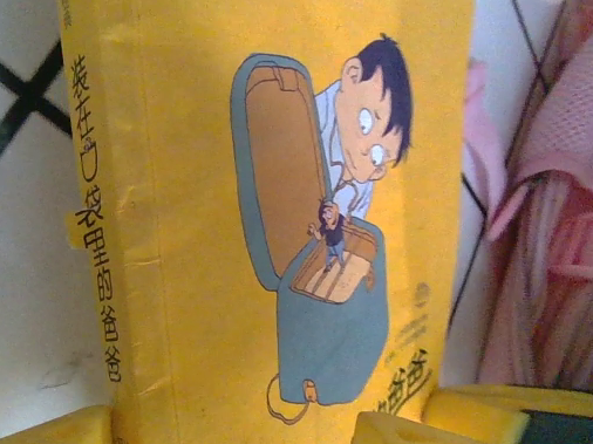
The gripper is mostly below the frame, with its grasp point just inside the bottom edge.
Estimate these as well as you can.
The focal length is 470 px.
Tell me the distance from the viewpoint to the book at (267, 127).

Approximately 10.3cm.

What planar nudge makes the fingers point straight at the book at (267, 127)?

0.7cm to the right and 5.4cm up in the gripper's own frame.

